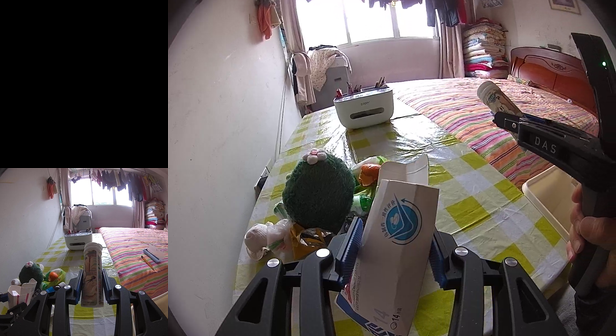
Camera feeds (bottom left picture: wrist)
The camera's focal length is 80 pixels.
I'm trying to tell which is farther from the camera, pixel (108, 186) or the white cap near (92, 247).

Pixel (108, 186) is farther.

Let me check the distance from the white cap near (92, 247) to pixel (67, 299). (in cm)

My estimate is 9.0 cm.

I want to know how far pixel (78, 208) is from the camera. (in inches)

Maybe 75.8 in.

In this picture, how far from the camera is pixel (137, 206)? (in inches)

75.0 in or so.

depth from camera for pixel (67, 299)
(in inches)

Pixel (67, 299) sits about 2.6 in away.

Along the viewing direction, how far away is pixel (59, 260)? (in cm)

Around 49.2 cm.

